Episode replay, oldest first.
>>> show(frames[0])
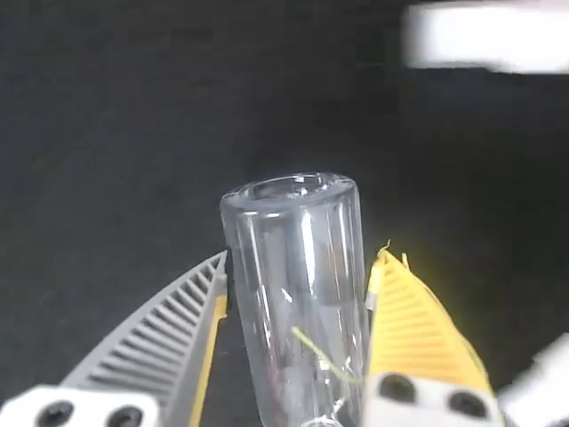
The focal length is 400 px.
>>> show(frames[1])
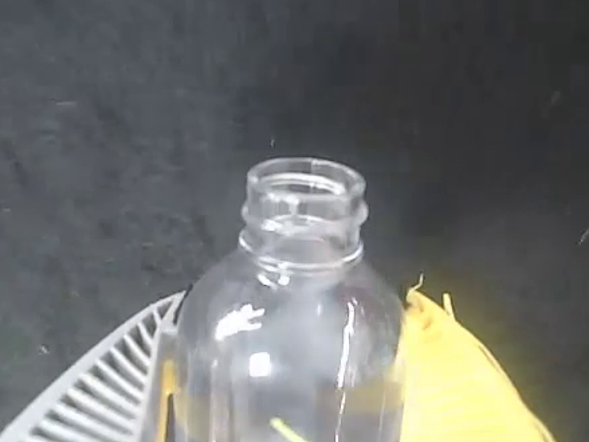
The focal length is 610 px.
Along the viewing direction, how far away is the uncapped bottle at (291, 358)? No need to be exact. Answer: Depth: 104 mm.
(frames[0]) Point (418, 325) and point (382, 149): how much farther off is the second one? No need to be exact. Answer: Point (382, 149) is 41 mm farther back.
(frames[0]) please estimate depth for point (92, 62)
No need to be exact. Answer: Estimated at 135 mm.
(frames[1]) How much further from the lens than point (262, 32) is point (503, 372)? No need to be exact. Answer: 23 mm more distance.
